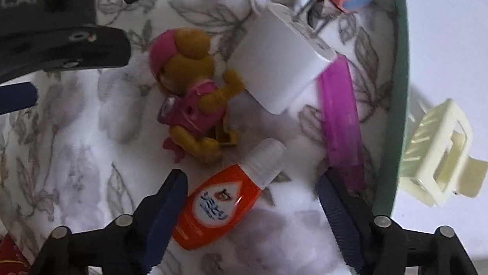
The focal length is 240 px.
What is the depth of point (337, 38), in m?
0.15
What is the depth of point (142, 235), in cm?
6.7
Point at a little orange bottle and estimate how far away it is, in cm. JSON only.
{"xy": [223, 199], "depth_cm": 11.0}
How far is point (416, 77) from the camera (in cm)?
13.3
